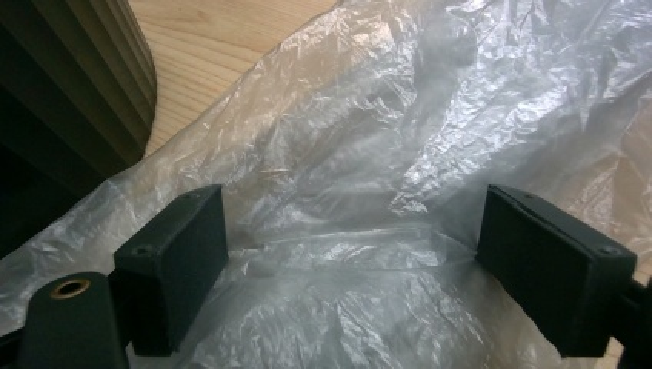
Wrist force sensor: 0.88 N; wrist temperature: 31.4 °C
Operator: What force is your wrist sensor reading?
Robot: 0.88 N
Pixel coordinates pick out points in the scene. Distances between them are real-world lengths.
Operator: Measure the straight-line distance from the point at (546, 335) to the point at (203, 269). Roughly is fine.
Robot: roughly 7 cm
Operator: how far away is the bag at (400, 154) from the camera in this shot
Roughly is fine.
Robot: Close to 10 cm.
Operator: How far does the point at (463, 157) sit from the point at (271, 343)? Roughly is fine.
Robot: roughly 7 cm
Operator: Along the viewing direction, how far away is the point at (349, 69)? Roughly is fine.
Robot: About 10 cm.
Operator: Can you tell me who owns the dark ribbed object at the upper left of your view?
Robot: I can't tell who owns it from this photo.
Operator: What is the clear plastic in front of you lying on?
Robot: The clear plastic is lying on a light surface with a wood grain.
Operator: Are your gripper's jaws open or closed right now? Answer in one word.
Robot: Open
